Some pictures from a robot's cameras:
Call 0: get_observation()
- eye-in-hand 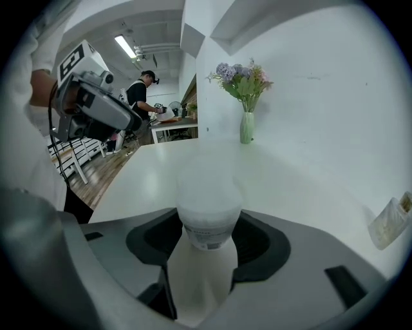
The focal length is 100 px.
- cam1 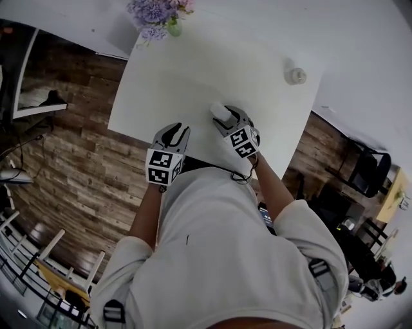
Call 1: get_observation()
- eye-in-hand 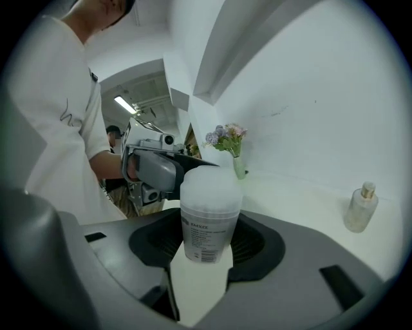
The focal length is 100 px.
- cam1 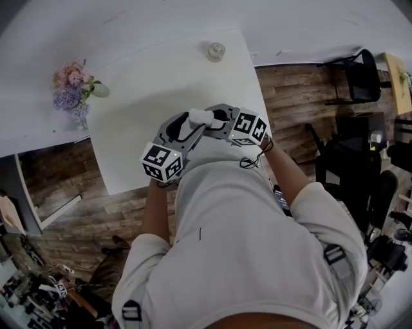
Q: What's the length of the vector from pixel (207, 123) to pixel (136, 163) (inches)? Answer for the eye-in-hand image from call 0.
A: Pixel (136, 163) lies at a distance from pixel (207, 123) of about 24.1 inches.
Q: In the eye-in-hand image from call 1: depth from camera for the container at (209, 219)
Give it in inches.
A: The range from the camera to the container at (209, 219) is 2.4 inches.
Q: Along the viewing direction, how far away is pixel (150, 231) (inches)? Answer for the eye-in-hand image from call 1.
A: The z-distance from the camera to pixel (150, 231) is 1.9 inches.
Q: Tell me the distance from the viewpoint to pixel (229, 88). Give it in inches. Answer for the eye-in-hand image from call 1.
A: By my estimate, pixel (229, 88) is 21.7 inches from the camera.
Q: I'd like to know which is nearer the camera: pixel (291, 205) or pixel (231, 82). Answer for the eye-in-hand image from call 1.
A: Of pixel (231, 82) and pixel (291, 205), the one nearer the lens is pixel (291, 205).
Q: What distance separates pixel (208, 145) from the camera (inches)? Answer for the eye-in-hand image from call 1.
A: Pixel (208, 145) has a depth from the camera of 18.3 inches.
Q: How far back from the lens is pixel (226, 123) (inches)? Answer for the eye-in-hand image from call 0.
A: From the lens, pixel (226, 123) is about 29.8 inches away.
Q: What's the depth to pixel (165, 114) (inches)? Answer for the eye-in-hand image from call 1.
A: The estimated depth of pixel (165, 114) from the camera is 177.7 inches.
